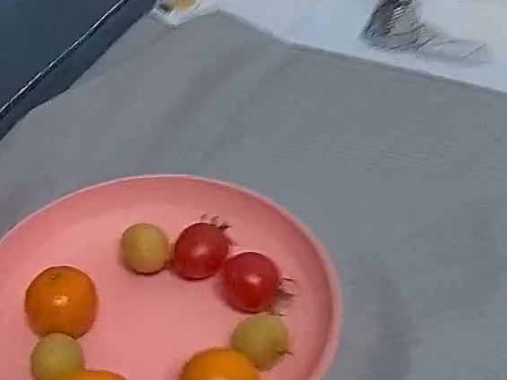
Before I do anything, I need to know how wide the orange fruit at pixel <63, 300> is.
0.040 metres
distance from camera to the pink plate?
0.365 metres
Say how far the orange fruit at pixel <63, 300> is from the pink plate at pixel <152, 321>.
0.051 metres
